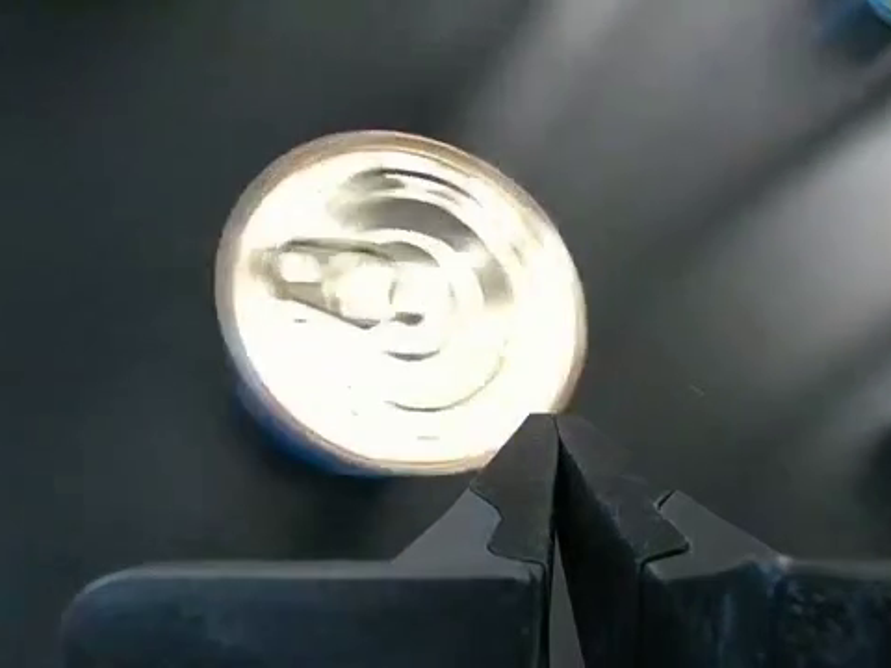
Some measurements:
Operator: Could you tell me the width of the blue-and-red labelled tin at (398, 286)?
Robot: 78 millimeters
